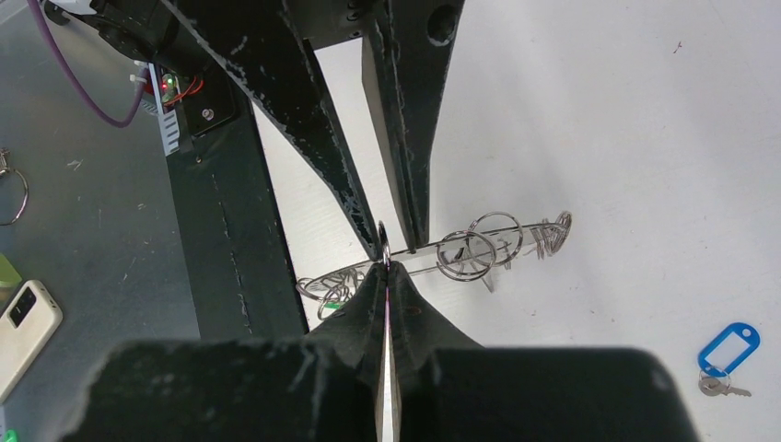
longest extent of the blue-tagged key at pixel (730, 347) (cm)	4.9
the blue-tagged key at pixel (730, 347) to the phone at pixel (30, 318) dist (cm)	76.7
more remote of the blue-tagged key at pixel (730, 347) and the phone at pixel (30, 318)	phone
